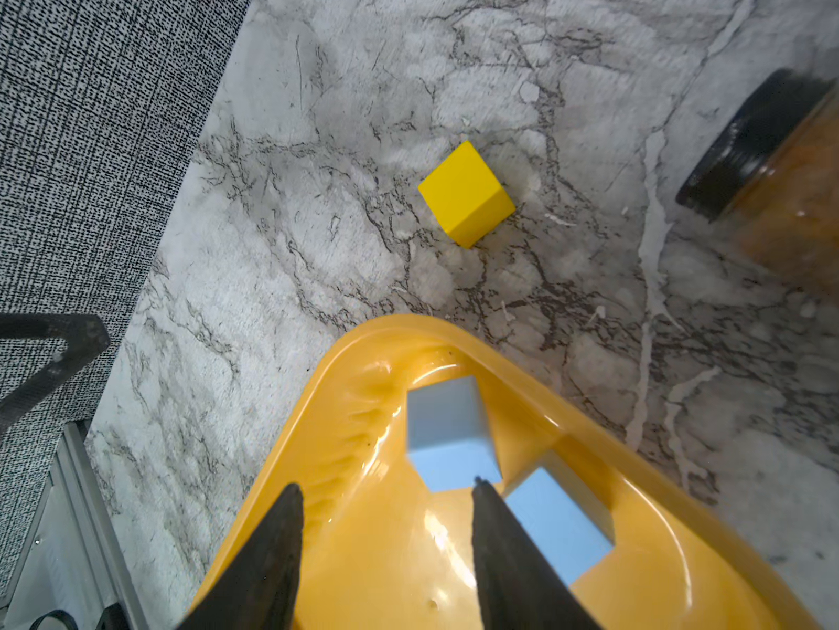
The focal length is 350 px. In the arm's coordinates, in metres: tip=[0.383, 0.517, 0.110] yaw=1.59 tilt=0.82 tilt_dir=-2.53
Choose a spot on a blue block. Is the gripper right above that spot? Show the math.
Blue block: pixel (451, 451)
Spot straight below the gripper: (455, 468)
Error right in the picture ≈ 0.002 m
Error up in the picture ≈ 0.007 m
Picture right, in the arm's axes = (cos(yaw), sin(yaw)) = (cos(1.59), sin(1.59)) = (-0.019, 1.000)
Picture up, in the arm's axes = (-sin(yaw), cos(yaw)) = (-1.000, -0.019)
Move = error right × picture right + error up × picture up = 0.002 × (-0.019, 1.000) + 0.007 × (-1.000, -0.019) = (-0.007, 0.002) m
New position = tip + move = (0.383, 0.517) + (-0.007, 0.002) = (0.376, 0.519) m
Distance to move = √((-0.007)² + 0.002²) = 0.007 m
Lined up (within 0.02 m)? 0.007 < 0.02, so yes
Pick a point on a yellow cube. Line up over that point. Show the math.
Yellow cube: pixel (465, 195)
Spot straight below the gripper: (455, 468)
Error right in the picture ≈ 0.004 m
Error up in the picture ≈ 0.109 m
Picture right, in the arm's axes = (cos(yaw), sin(yaw)) = (cos(1.59), sin(1.59)) = (-0.019, 1.000)
Picture up, in the arm's axes = (-sin(yaw), cos(yaw)) = (-1.000, -0.019)
Move = error right × picture right + error up × picture up = 0.004 × (-0.019, 1.000) + 0.109 × (-1.000, -0.019) = (-0.109, 0.002) m
New position = tip + move = (0.383, 0.517) + (-0.109, 0.002) = (0.274, 0.519) m
Distance to move = √((-0.109)² + 0.002²) = 0.109 m
Lined up before the move (within 0.02 m)? 0.109 ≥ 0.02, so no
